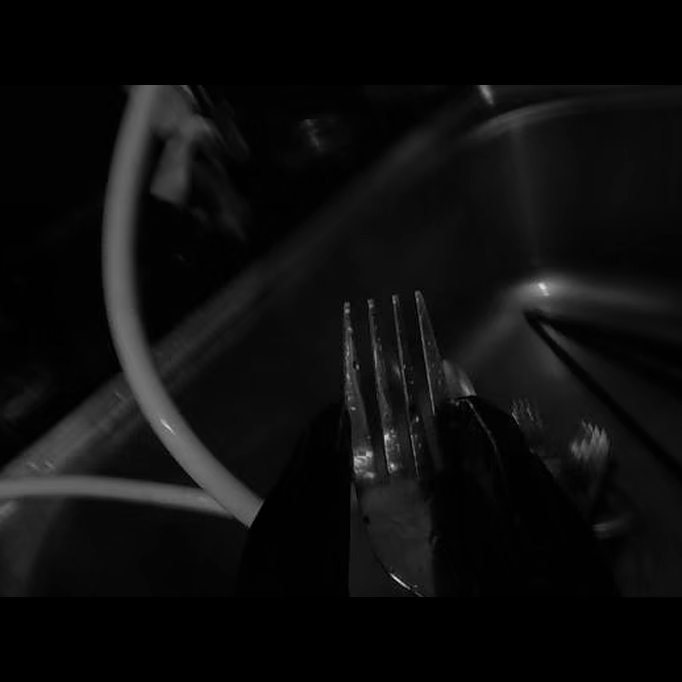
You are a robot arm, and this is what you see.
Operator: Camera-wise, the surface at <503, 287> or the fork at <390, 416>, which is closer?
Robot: the fork at <390, 416>
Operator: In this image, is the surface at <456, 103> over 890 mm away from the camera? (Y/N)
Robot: N
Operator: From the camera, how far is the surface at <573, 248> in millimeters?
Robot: 486 mm
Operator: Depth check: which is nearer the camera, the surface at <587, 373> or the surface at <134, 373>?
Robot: the surface at <134, 373>
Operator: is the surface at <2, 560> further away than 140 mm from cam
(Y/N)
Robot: Y
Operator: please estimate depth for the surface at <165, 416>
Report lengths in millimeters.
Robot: 185 mm
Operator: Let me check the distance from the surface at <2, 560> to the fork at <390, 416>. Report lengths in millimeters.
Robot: 253 mm
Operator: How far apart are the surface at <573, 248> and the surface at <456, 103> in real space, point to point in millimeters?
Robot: 169 mm
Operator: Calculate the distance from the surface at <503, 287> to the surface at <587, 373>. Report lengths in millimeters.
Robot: 116 mm
